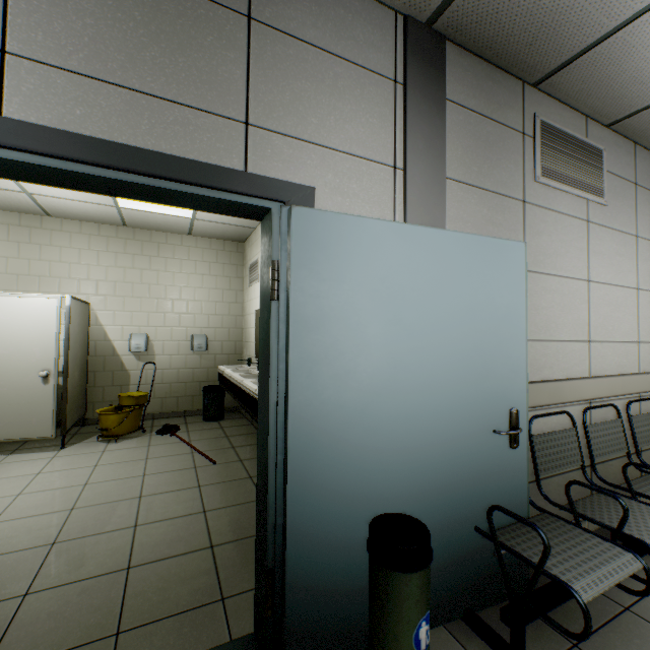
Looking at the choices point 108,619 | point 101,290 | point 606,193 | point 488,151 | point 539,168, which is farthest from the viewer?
point 101,290

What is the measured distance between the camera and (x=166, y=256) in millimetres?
5809

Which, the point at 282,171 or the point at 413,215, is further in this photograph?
the point at 413,215

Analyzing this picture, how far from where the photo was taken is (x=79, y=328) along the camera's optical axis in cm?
471

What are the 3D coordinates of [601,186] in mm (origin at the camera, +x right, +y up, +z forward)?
(2310, 1157, 2713)

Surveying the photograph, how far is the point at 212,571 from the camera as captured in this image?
204 centimetres

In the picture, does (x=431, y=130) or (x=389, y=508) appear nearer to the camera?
(x=389, y=508)

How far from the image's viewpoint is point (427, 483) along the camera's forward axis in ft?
5.36

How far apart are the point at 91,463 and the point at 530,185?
5051mm

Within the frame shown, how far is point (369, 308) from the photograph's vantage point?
1.54 meters

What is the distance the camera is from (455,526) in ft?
5.54

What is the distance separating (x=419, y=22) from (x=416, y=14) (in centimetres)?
5

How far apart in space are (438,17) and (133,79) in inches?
67.3

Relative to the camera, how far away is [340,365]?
1484 mm

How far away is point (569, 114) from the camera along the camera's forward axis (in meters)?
2.56

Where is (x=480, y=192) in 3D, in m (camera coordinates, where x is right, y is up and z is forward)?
(1.01, 0.85, 2.10)

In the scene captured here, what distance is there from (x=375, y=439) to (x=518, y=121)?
2385 mm

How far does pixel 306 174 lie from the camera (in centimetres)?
156

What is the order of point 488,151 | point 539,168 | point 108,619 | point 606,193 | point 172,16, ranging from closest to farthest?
point 172,16 → point 108,619 → point 488,151 → point 539,168 → point 606,193

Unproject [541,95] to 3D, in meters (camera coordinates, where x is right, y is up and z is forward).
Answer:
(1.61, 1.70, 2.41)

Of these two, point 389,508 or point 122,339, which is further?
point 122,339

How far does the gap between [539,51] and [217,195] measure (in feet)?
7.40

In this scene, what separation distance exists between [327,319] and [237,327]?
515 cm
